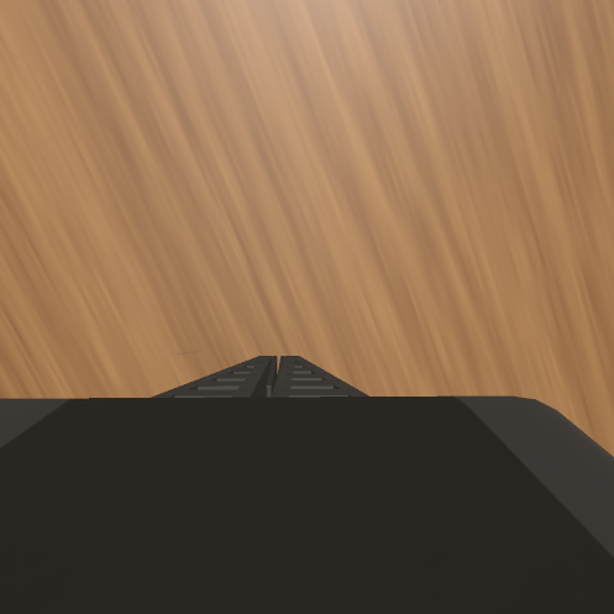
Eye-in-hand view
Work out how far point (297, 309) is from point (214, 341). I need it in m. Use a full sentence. The direct distance between point (297, 309) and point (214, 341) works out to 0.026 meters.
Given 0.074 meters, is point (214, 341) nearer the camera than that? No
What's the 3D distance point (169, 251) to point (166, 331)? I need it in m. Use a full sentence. The distance separating point (169, 251) and point (166, 331) is roughly 0.023 meters.
